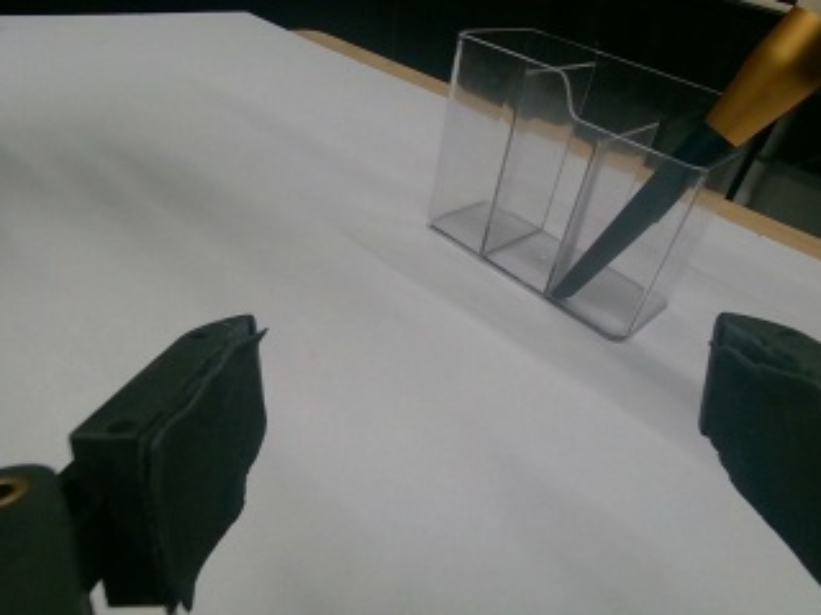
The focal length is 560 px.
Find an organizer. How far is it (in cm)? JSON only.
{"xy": [568, 121], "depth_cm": 23.0}
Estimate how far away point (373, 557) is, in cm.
15.8
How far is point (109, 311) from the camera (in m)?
0.219
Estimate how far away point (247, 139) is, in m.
0.368
